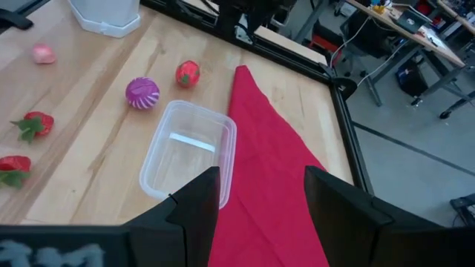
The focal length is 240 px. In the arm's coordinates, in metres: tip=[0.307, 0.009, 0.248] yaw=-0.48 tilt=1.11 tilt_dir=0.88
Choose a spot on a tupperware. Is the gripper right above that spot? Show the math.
Tupperware: pixel (188, 154)
Where the gripper would land: below the image
Offset right in the image ≈ 0.002 m
Offset up in the image ≈ 0.180 m
Image right, in the arm's axes = (cos(yaw), sin(yaw)) = (cos(-0.48), sin(-0.48)) = (0.887, -0.462)
Image up, in the arm's axes = (-sin(yaw), cos(yaw)) = (0.462, 0.887)
Move = offset right × image right + offset up × image up = 0.002 × (0.887, -0.462) + 0.180 × (0.462, 0.887) = (0.085, 0.159) m
New position = tip + move = (0.307, 0.009) + (0.085, 0.159) = (0.392, 0.168) m
Distance to move = √(0.085² + 0.159²) = 0.180 m
Lined up (within 0.02 m)? 0.180 ≥ 0.02, so no
